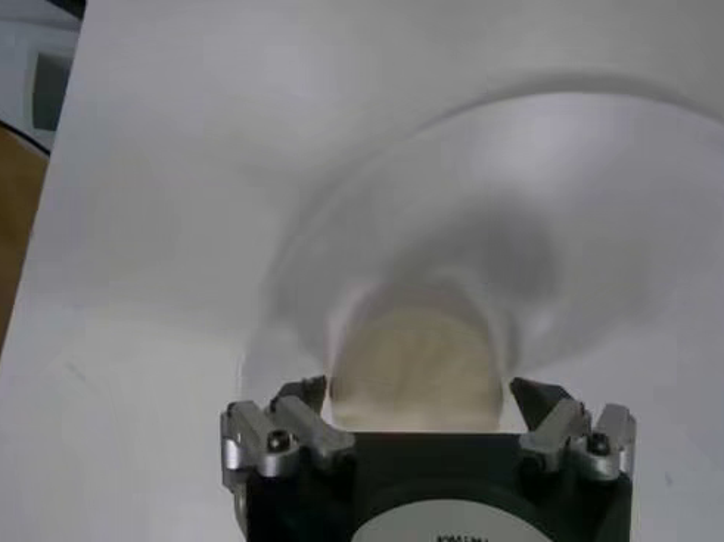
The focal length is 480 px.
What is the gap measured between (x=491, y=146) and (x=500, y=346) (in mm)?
97

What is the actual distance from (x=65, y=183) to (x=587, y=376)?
0.29m

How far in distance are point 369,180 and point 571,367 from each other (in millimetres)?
134

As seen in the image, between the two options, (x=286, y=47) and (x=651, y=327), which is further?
(x=286, y=47)

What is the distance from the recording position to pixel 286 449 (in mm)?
148

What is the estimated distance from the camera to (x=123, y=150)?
0.883 ft

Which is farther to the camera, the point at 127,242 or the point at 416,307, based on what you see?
the point at 127,242

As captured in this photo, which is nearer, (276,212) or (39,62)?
(276,212)

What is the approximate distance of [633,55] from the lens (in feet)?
0.79

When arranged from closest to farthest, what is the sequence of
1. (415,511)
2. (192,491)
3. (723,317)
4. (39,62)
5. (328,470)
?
(415,511) → (328,470) → (723,317) → (192,491) → (39,62)

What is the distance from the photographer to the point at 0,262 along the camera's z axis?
117.1cm

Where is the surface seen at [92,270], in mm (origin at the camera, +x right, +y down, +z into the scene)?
(-143, 0, 267)

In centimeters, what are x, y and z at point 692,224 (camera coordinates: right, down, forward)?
(15.9, -2.2, 22.0)

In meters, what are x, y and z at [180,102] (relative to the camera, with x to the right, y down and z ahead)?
(-0.097, -0.091, 0.267)

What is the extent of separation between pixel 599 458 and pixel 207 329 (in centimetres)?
19.5

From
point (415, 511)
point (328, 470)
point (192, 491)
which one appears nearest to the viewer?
point (415, 511)

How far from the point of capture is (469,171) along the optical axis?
0.23 m

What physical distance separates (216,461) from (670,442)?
0.750 ft

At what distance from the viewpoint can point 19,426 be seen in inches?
10.50

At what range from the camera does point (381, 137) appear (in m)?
0.25

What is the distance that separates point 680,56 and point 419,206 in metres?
0.16

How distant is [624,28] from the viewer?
9.46 inches

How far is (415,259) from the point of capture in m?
0.23
